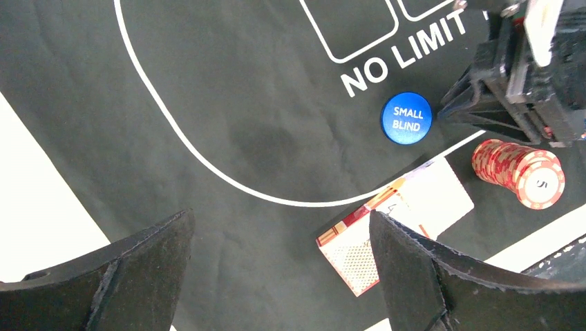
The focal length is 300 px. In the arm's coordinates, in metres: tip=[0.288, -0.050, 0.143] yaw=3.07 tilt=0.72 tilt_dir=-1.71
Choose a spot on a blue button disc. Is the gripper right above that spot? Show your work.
Blue button disc: pixel (405, 116)
Where the gripper would land: (279, 176)
Gap right in the image ≈ 0.118 m
Gap up in the image ≈ 0.057 m
Image right, in the arm's axes = (cos(yaw), sin(yaw)) = (cos(3.07), sin(3.07)) = (-0.997, 0.072)
Image up, in the arm's axes = (-sin(yaw), cos(yaw)) = (-0.072, -0.997)
Move = gap right × image right + gap up × image up = 0.118 × (-0.997, 0.072) + 0.057 × (-0.072, -0.997) = (-0.122, -0.048) m
New position = tip + move = (0.288, -0.050) + (-0.122, -0.048) = (0.166, -0.098) m
Distance to move = √((-0.122)² + (-0.048)²) = 0.131 m
Lined up (within 0.02 m)? 0.131 ≥ 0.02, so no
